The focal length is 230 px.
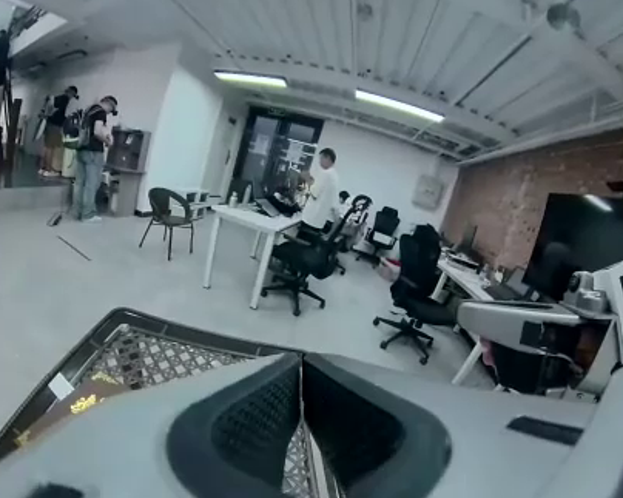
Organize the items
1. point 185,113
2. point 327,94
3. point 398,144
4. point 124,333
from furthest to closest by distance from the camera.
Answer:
point 398,144
point 327,94
point 185,113
point 124,333

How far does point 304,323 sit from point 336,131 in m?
4.16

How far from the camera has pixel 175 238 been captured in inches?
110.94

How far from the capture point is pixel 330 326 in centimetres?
210.0

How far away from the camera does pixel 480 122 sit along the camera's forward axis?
8.961 ft

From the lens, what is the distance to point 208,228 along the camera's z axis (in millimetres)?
3630

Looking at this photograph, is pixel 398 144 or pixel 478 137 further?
pixel 398 144

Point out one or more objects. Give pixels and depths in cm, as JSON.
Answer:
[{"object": "tray", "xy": [136, 347], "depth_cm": 48.6}]

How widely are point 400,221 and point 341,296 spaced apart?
269.1 cm

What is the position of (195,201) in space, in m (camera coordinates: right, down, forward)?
(-2.047, -0.839, 3.767)

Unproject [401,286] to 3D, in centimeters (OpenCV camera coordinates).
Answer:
(84.2, 34.8, 210.3)

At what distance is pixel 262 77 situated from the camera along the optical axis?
284.7 cm

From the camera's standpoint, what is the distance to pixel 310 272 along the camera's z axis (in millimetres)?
2114

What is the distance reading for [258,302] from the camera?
208.5cm

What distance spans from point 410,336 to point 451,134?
3.42 m

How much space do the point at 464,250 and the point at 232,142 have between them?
511.3 centimetres

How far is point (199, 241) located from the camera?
3.00 metres

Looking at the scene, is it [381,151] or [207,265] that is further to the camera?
[381,151]
